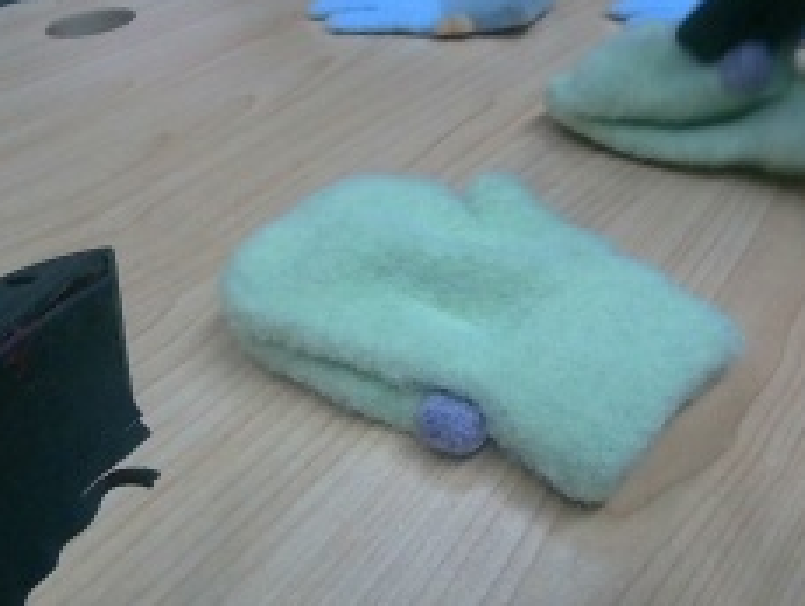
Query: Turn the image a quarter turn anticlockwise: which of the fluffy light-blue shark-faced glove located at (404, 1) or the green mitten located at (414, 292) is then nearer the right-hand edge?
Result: the green mitten
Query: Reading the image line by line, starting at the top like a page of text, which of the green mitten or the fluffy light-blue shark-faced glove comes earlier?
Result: the fluffy light-blue shark-faced glove
